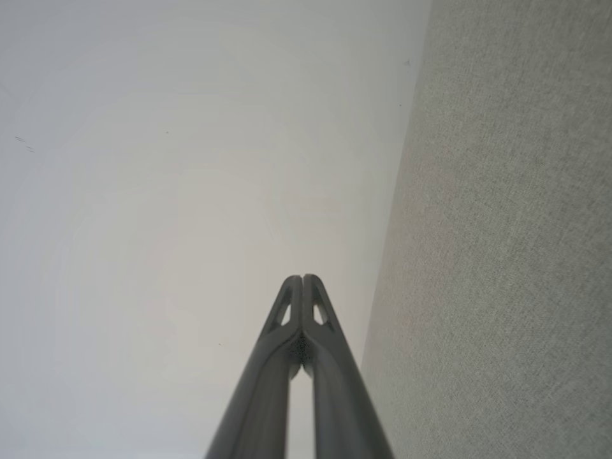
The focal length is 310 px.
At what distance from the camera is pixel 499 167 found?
18.9 centimetres

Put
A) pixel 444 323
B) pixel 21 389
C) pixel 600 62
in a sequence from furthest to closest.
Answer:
pixel 21 389 > pixel 444 323 > pixel 600 62

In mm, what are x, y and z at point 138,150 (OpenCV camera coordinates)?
(-275, -129, 511)

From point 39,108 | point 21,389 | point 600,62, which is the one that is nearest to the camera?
point 600,62

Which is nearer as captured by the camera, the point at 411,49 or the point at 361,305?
the point at 411,49

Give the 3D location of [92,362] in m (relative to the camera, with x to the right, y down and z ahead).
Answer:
(-0.450, 0.282, 0.651)

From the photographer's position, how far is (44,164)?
0.493m

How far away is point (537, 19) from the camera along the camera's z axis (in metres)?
0.158

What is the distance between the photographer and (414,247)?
1.025 feet

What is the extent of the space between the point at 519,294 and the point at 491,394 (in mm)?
70

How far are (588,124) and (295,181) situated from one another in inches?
16.97

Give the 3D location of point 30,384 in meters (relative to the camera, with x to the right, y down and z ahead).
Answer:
(-0.594, 0.336, 0.650)

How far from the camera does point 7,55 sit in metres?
0.420

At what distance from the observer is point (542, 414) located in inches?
6.13

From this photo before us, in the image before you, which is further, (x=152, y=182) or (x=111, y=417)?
(x=111, y=417)

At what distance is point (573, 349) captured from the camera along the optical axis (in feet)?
0.458

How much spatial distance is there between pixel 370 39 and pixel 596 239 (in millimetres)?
469

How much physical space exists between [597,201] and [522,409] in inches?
4.58

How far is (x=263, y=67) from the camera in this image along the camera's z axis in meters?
0.477

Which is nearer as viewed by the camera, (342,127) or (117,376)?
(342,127)

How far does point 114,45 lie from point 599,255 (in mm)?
582

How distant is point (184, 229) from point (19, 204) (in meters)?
0.276

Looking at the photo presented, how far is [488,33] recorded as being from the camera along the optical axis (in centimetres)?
20.1
